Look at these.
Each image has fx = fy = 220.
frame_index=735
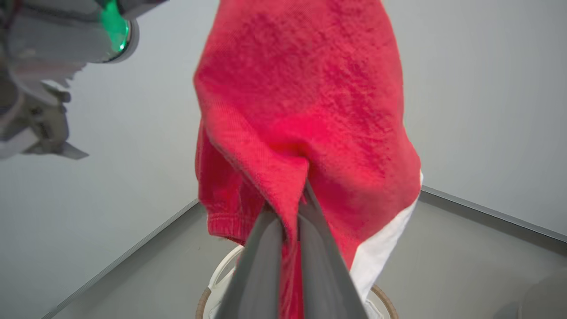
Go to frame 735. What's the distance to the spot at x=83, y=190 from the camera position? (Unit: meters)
approx. 0.41 meters
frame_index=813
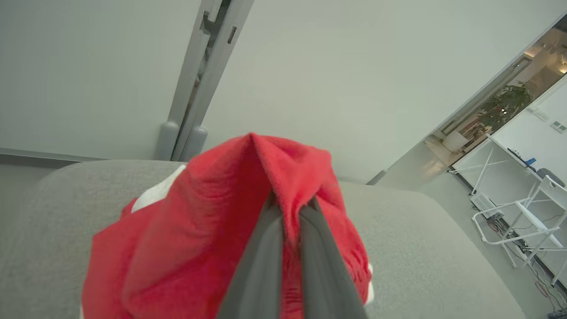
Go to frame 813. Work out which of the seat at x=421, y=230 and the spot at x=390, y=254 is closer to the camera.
the spot at x=390, y=254
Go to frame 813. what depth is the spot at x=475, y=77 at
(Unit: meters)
approx. 0.80 meters
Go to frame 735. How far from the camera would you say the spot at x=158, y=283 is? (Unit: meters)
approx. 0.54 meters
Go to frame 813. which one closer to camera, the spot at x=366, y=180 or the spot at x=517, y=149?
the spot at x=366, y=180
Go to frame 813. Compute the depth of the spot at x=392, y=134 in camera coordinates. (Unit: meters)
approx. 0.91 meters
